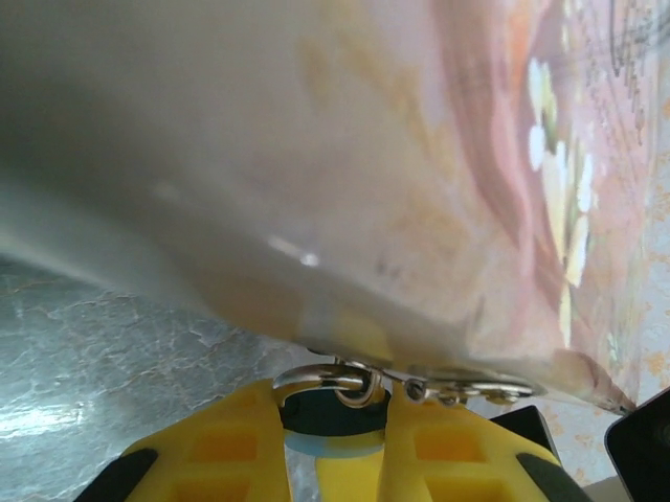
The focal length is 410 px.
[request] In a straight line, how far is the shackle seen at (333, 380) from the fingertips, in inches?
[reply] 0.5
